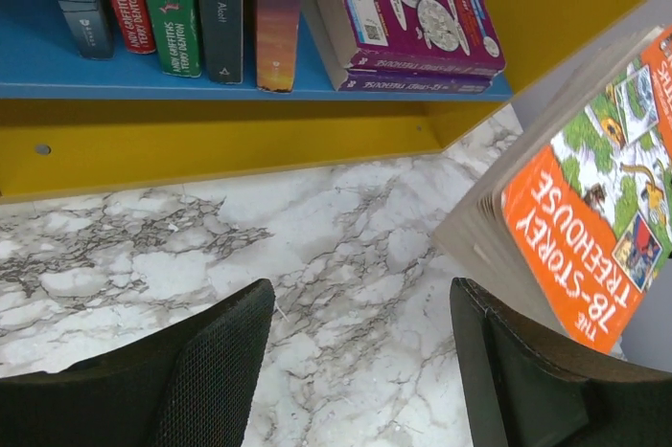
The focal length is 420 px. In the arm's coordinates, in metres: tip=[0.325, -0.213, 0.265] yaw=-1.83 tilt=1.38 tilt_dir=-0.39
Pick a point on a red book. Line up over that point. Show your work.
Red book: at (142, 31)
Spot straight below the gripper: (196, 373)
Error right in the image ~ -0.097 m
Error up in the image ~ 0.158 m
Image right, in the arm's axes = (cos(yaw), sin(yaw)) = (cos(-1.83), sin(-1.83)) = (-0.256, -0.967)
Image up, in the arm's axes = (-sin(yaw), cos(yaw)) = (0.967, -0.256)
Move = error right * image right + error up * image up = -0.097 * (-0.256, -0.967) + 0.158 * (0.967, -0.256) = (0.178, 0.053) m
Goal = tip + move = (0.325, -0.213) + (0.178, 0.053) = (0.503, -0.160) m
Length of the move = sqrt(0.178**2 + 0.053**2) = 0.186 m
Lined up to begin with (within 0.02 m)? 0.186 >= 0.02, so no
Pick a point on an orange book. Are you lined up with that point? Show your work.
Orange book: at (562, 230)
Spot straight below the gripper: (196, 373)
Error right in the image ~ 0.126 m
Error up in the image ~ 0.055 m
Image right, in the arm's axes = (cos(yaw), sin(yaw)) = (cos(-1.83), sin(-1.83)) = (-0.256, -0.967)
Image up, in the arm's axes = (-sin(yaw), cos(yaw)) = (0.967, -0.256)
Move = error right * image right + error up * image up = 0.126 * (-0.256, -0.967) + 0.055 * (0.967, -0.256) = (0.021, -0.136) m
Goal = tip + move = (0.325, -0.213) + (0.021, -0.136) = (0.346, -0.349) m
Length of the move = sqrt(0.021**2 + (-0.136)**2) = 0.138 m
Lined up (within 0.02 m)? 0.138 >= 0.02, so no
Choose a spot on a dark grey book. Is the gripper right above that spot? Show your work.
Dark grey book: at (218, 61)
Spot straight below the gripper: (196, 373)
Error right in the image ~ -0.054 m (measured parallel to the ground, though from here the point appears right of the landing spot)
Error up in the image ~ 0.162 m
Image right, in the arm's axes = (cos(yaw), sin(yaw)) = (cos(-1.83), sin(-1.83)) = (-0.256, -0.967)
Image up, in the arm's axes = (-sin(yaw), cos(yaw)) = (0.967, -0.256)
Move = error right * image right + error up * image up = -0.054 * (-0.256, -0.967) + 0.162 * (0.967, -0.256) = (0.170, 0.011) m
Goal = tip + move = (0.325, -0.213) + (0.170, 0.011) = (0.495, -0.202) m
Length of the move = sqrt(0.170**2 + 0.011**2) = 0.170 m
Lined up (within 0.02 m)? 0.170 >= 0.02, so no
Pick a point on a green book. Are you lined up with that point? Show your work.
Green book: at (184, 45)
Spot straight below the gripper: (196, 373)
Error right in the image ~ -0.075 m
Error up in the image ~ 0.154 m
Image right, in the arm's axes = (cos(yaw), sin(yaw)) = (cos(-1.83), sin(-1.83)) = (-0.256, -0.967)
Image up, in the arm's axes = (-sin(yaw), cos(yaw)) = (0.967, -0.256)
Move = error right * image right + error up * image up = -0.075 * (-0.256, -0.967) + 0.154 * (0.967, -0.256) = (0.168, 0.033) m
Goal = tip + move = (0.325, -0.213) + (0.168, 0.033) = (0.493, -0.180) m
Length of the move = sqrt(0.168**2 + 0.033**2) = 0.171 m
Lined up (within 0.02 m)? 0.171 >= 0.02, so no
